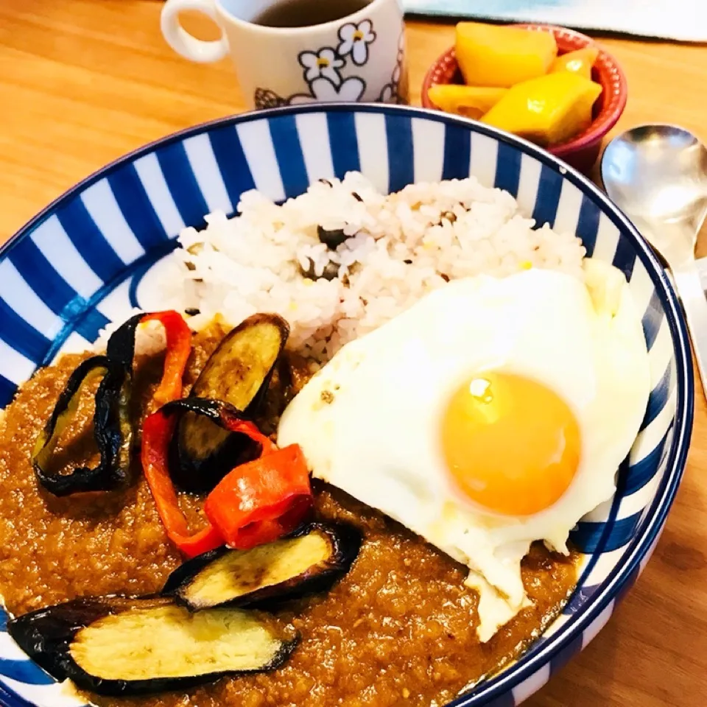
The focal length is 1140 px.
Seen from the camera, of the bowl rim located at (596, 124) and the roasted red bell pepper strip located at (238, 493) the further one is the bowl rim.
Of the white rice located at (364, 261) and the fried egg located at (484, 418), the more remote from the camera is the white rice.
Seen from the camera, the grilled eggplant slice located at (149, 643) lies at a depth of 0.327m.
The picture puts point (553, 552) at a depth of 0.340m.
